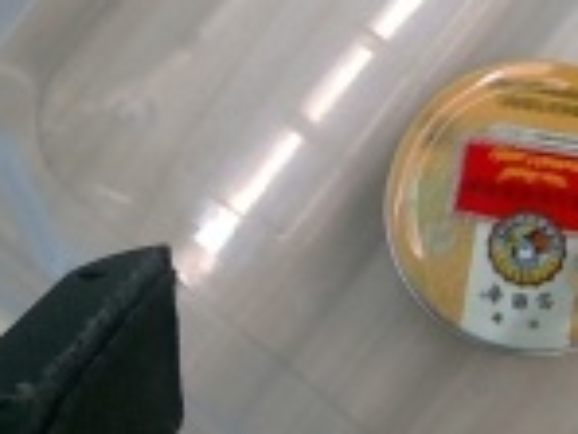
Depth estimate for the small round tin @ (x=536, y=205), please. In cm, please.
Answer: About 19.5 cm
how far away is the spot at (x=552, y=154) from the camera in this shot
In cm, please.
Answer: About 19.6 cm
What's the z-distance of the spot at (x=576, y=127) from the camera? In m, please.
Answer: About 0.196 m
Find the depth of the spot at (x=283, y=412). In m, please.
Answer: About 0.224 m
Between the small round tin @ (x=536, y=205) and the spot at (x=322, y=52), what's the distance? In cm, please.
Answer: About 7.8 cm
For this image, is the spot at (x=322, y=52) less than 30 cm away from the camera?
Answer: Yes
